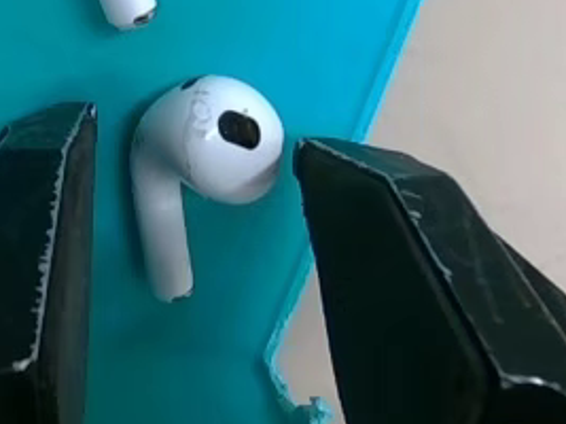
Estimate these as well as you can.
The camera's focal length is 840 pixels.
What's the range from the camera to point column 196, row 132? About 9.5 cm.
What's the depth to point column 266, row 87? About 10.6 cm.
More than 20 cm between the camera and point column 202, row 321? No.
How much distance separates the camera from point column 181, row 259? About 10.7 cm.
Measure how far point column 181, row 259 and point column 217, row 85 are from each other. About 2.3 cm.
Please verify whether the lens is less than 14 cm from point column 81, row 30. Yes.
